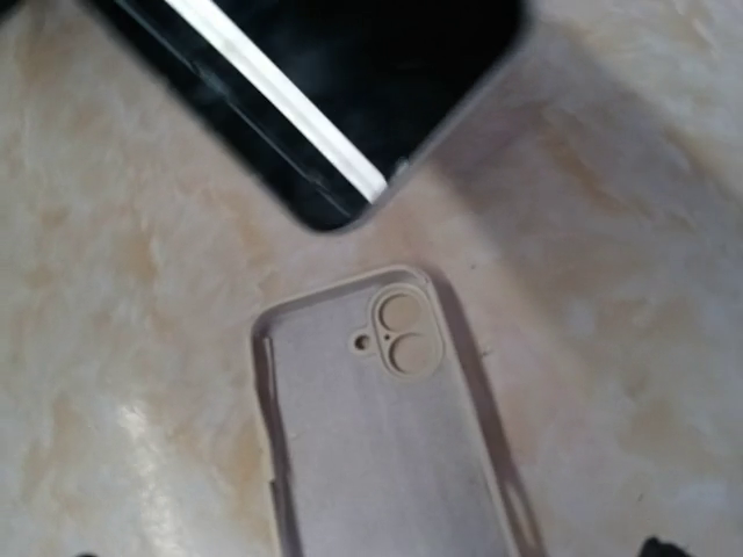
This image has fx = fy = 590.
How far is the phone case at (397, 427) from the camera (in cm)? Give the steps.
Physical span ~ 7.7 cm
Opposite edges: (267, 464), (472, 406)
Span in pixels = sqrt((472 - 267)**2 + (464 - 406)**2) = 213 px
Depth = focal length * physical span / span in pixels = 590 * 7.7 / 213 = 21.3 cm
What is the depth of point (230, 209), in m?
0.269
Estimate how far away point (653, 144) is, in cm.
24.4
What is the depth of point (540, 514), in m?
0.182
